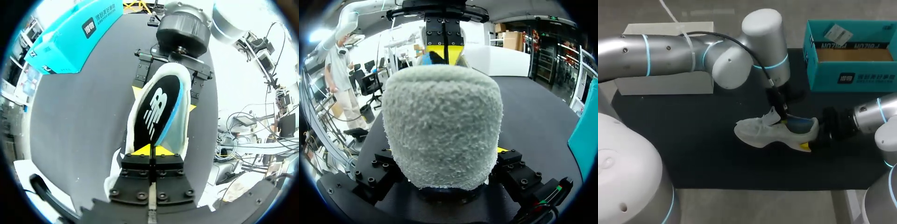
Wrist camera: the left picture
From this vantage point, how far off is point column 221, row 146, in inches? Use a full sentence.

Point column 221, row 146 appears at a camera distance of 30.9 inches.

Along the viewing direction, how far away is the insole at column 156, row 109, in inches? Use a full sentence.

Seen from the camera, the insole at column 156, row 109 lies at a depth of 4.8 inches.

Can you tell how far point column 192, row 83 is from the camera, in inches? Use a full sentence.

Point column 192, row 83 appears at a camera distance of 6.4 inches.

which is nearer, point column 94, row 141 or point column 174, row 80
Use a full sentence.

Checking point column 94, row 141 against point column 174, row 80, the one with less depth is point column 174, row 80.

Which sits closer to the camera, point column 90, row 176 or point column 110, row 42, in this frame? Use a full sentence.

Looking at point column 90, row 176 and point column 110, row 42, the camera sits closer to point column 90, row 176.

